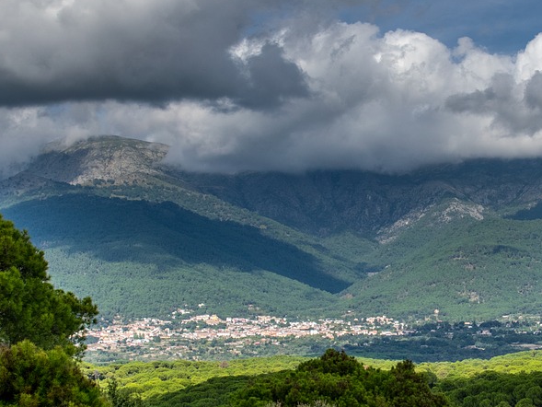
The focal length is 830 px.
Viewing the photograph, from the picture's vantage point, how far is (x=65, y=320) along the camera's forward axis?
974 inches

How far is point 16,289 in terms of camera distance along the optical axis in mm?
22909

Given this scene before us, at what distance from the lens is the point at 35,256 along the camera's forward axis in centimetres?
2459

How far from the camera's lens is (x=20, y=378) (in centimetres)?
1646

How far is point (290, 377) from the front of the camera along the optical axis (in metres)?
35.9

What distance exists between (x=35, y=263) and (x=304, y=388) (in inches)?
550

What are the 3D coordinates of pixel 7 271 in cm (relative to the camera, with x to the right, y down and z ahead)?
(-694, 185, 2328)

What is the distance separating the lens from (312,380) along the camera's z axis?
34867 millimetres

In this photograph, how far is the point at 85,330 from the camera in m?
26.0

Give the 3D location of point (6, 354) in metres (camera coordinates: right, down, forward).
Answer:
(-5.07, 2.96, 16.84)

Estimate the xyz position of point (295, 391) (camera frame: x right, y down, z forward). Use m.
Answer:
(1.04, 7.76, 33.85)

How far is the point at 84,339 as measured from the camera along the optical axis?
87.9 feet

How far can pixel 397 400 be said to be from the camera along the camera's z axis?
35.8 metres
